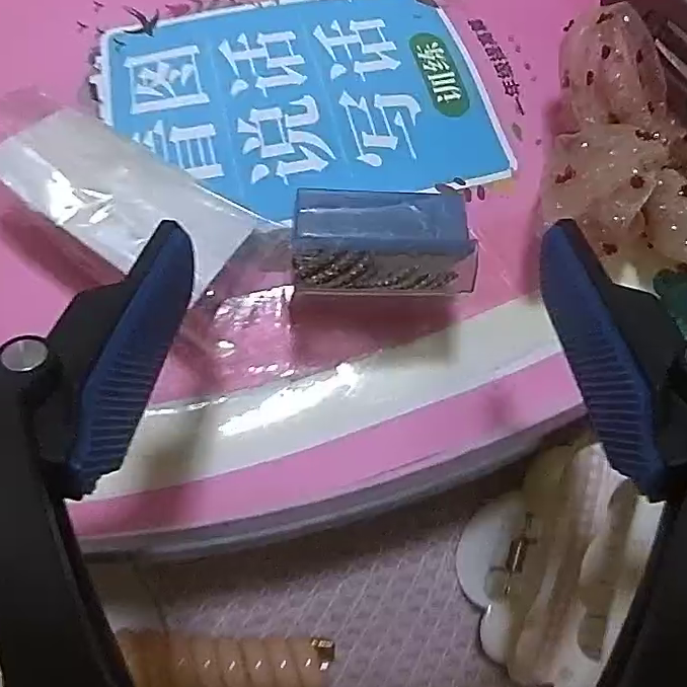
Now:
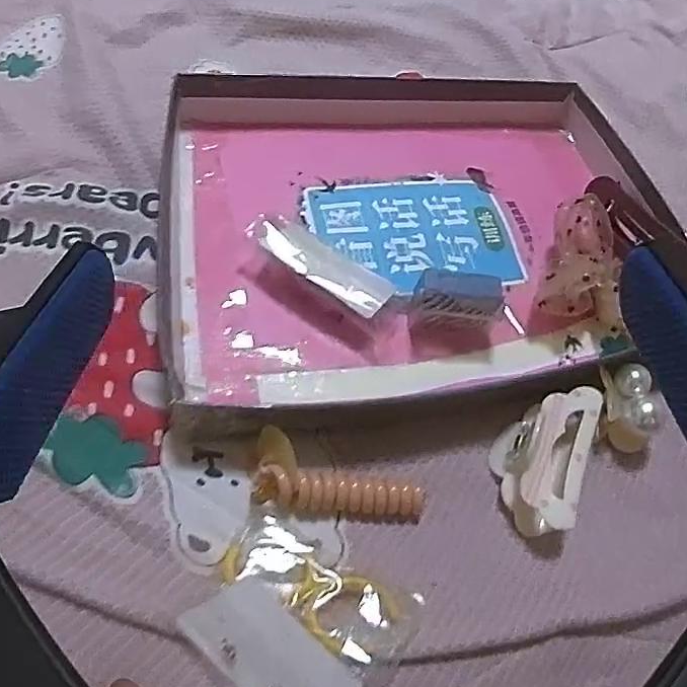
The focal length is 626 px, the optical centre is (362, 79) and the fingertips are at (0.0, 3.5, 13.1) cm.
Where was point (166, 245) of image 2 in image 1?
out of view
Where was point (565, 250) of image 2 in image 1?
[585, 112]
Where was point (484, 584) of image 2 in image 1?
out of view
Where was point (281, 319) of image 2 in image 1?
[40, 303]
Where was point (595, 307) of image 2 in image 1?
[649, 230]
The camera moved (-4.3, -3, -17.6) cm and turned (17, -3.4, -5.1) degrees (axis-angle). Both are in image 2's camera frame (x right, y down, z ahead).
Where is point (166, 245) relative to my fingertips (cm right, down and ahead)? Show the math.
Same point in image 1: out of view, so can't triangulate
Estimated depth ≈ 29.3 cm
Right of the camera ≈ -9.7 cm
Down from the camera ≈ 8.3 cm
From the fingertips = (right, down, depth) − fingertips = (-9.7, 8.3, 29.3) − (0.0, 3.5, 13.1) = (-9.7, 4.8, 16.2) cm
Would the fingertips close on that exact spot? no
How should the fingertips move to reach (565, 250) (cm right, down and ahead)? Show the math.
Same point in image 1: (585, 112)
Lens distortion: too large to triangulate
Estimated depth ≈ 34.4 cm
Right of the camera ≈ 11.9 cm
Down from the camera ≈ 10.0 cm
From the fingertips = (right, down, depth) − fingertips = (11.9, 10.0, 34.4) − (0.0, 3.5, 13.1) = (11.9, 6.5, 21.3) cm
Would the fingertips close on that exact spot? no
